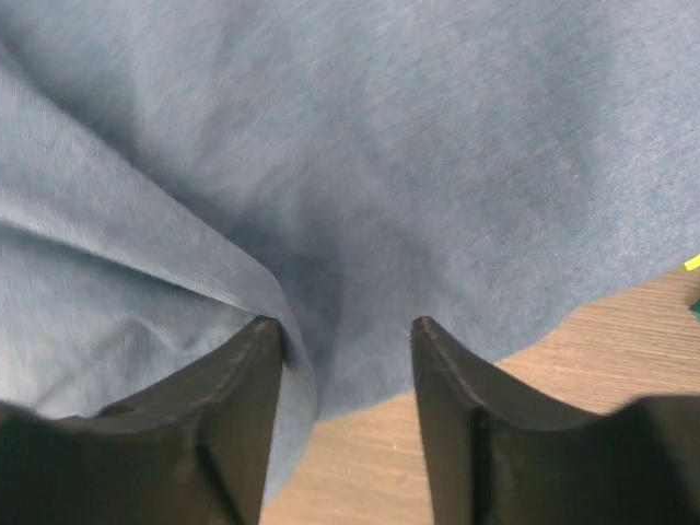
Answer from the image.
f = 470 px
Input: What's the depth to the pillowcase at 335,143? I need it in cm.
Output: 20.2 cm
Input: Camera distance of the point at 513,77? I need it in cm.
Output: 19.9 cm
Input: Depth comparison between the point at 570,408 and the point at 253,403: which is farther?
Output: The point at 253,403
Input: How much distance separates the camera from the point at 2,133? I need it in cm.
Output: 17.3 cm
Input: Between the point at 465,76 and the pillowcase at 335,143, what's the distance? I need it in cm.
Output: 6.3 cm
Input: What distance is the point at 573,230 from the camera at? I need it in cm.
Output: 20.0 cm
Input: Please report the distance between the lens and the point at 465,76. I need it in cm.
Output: 20.1 cm
